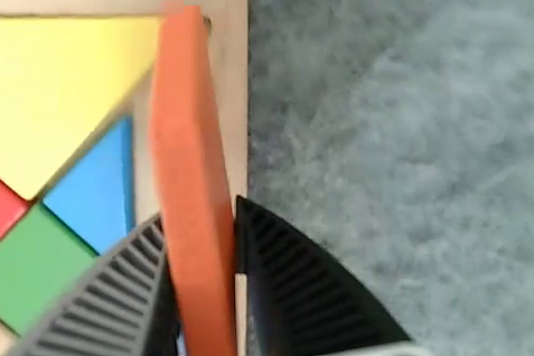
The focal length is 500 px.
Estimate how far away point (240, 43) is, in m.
0.137
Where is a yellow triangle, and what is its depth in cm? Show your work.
Pixel: (21, 82)
Edges: (28, 17), (29, 200)
Size in the image = sqrt((29 - 28)**2 + (200 - 17)**2) = 183 px
Real size ~ 4.9 cm
Depth = focal length * real size / size in the image = 500 * 4.9 / 183 = 13.4 cm
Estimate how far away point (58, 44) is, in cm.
13.2
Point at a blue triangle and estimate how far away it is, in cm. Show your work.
Pixel: (93, 195)
Edges: (83, 157), (132, 204)
Size in the image = sqrt((132 - 83)**2 + (204 - 157)**2) = 68 px
Real size ~ 1.9 cm
Depth = focal length * real size / size in the image = 500 * 1.9 / 68 = 14.0 cm
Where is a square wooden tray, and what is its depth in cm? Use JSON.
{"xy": [230, 5], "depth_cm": 13.4}
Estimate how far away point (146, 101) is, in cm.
14.4
